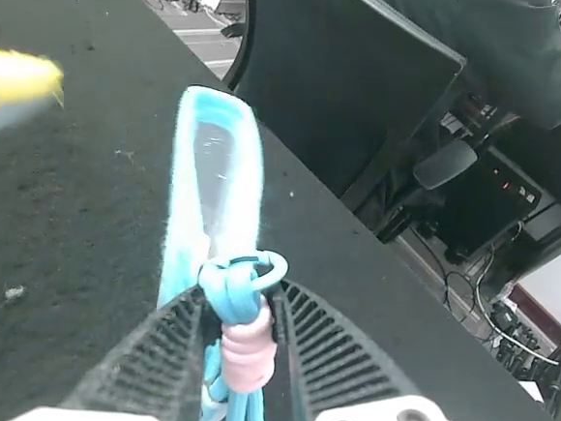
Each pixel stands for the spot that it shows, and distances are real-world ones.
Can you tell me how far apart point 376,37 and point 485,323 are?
1407 millimetres

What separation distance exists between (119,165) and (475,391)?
16.08 inches

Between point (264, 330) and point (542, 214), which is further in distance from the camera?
point (542, 214)

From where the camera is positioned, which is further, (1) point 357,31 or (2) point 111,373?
(1) point 357,31

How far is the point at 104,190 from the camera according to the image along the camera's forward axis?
39.9cm

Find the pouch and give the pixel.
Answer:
[214,176]

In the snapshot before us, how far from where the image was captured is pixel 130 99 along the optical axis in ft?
1.595

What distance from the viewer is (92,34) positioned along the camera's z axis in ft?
1.738

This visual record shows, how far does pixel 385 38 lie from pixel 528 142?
3.507ft

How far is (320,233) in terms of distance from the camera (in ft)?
1.552

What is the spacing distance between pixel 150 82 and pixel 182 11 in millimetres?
1907

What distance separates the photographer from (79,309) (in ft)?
1.067

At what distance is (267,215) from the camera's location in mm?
458

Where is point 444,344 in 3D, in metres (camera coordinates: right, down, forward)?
(0.167, 0.136, 0.451)

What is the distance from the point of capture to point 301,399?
0.085 m

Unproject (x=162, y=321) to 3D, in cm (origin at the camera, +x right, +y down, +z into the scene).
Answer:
(-2.8, 2.7, 10.5)

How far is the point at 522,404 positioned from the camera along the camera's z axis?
0.443 meters

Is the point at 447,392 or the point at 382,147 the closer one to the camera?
the point at 447,392
